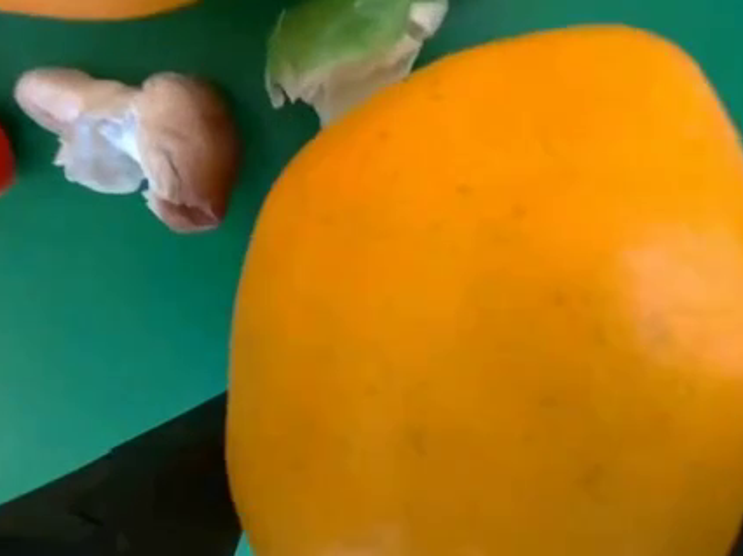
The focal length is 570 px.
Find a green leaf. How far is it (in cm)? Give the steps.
Position in the image: (339, 49)
Opposite edges: (265, 62), (414, 62)
Size in the image = 414 − 265 = 149 px
True size ≈ 2.5 cm
Depth = focal length × true size / size in the image = 570 × 2.5 / 149 = 9.6 cm
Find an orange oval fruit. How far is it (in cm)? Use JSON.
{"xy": [513, 332], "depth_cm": 6.0}
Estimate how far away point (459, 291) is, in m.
0.060
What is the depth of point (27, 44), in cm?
9.7
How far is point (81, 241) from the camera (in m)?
0.110
